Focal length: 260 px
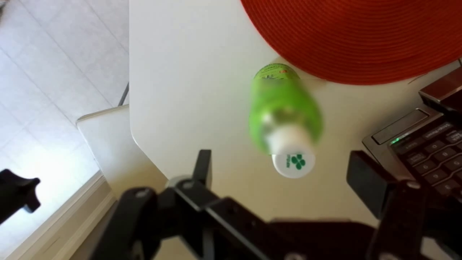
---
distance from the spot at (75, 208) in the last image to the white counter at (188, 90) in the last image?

26.9 inches

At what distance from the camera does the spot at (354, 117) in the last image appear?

14.9 inches

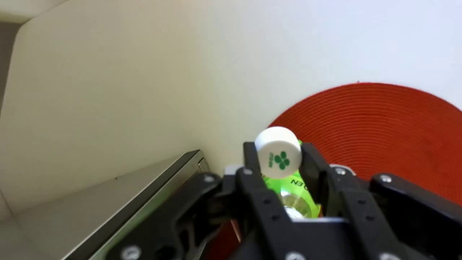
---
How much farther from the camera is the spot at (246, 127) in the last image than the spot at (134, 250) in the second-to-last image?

13.4 inches

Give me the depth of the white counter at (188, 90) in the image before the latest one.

15.5 inches

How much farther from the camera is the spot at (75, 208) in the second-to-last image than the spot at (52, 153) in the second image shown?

12.2 inches

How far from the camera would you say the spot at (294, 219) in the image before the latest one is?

18.3 inches

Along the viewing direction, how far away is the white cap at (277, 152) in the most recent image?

6.4 inches

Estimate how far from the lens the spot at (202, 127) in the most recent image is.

17.3 inches

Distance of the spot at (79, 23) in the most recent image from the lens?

17.6 inches

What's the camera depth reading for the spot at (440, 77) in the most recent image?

13.9 inches

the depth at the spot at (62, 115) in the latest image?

19.5 inches

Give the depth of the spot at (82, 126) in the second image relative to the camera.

19.3 inches

